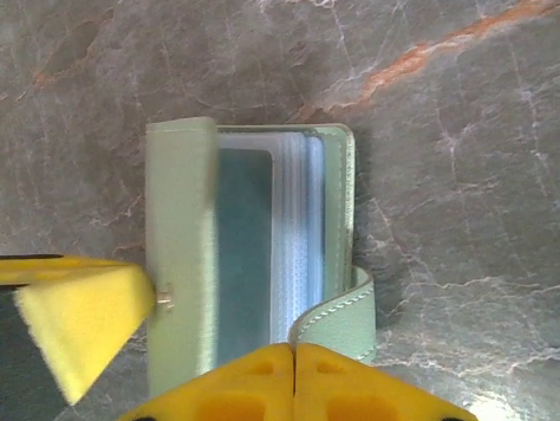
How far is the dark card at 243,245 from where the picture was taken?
Around 4.9 inches

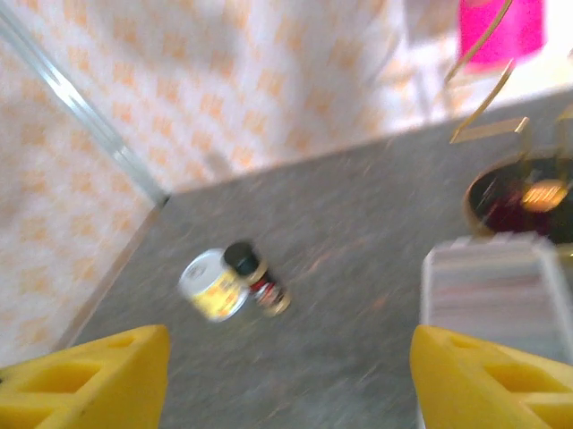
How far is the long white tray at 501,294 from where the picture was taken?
Around 11.1 inches

